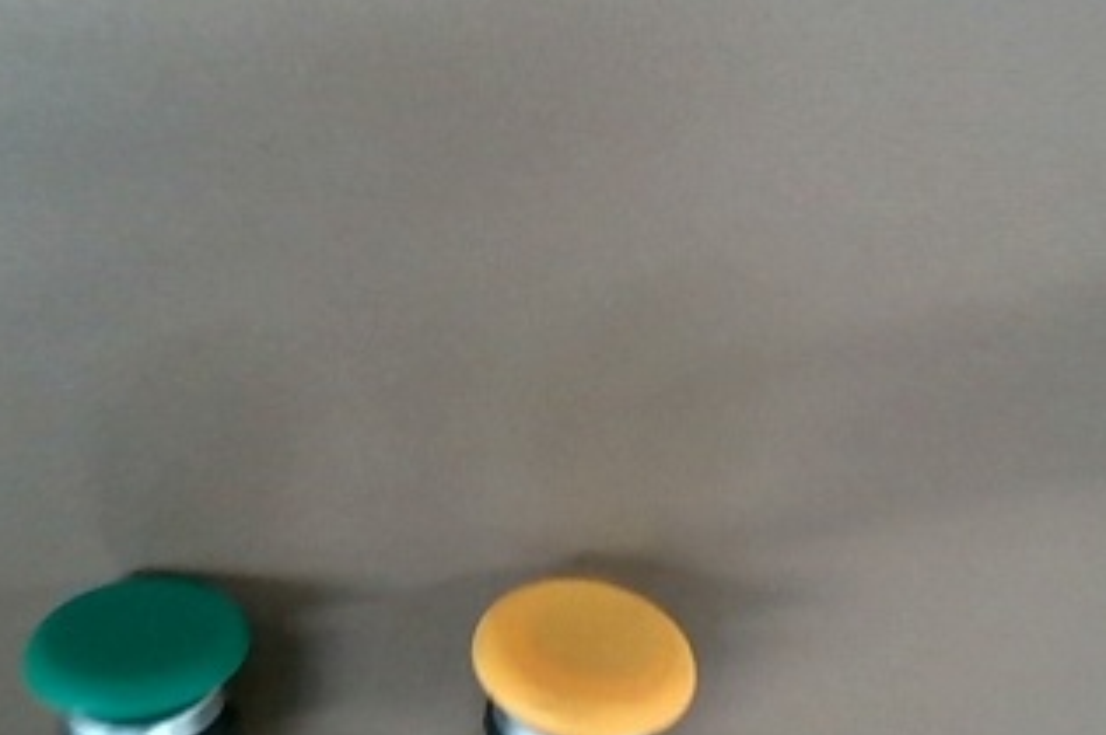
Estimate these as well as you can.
With the camera held level facing north, which way from centre lies the green-capped button at (145, 645), east or west? Answer: west
If you numbered the yellow-capped button at (582, 659) and the green-capped button at (145, 645) from left to right, which would get number 1: the green-capped button at (145, 645) or the yellow-capped button at (582, 659)? Answer: the green-capped button
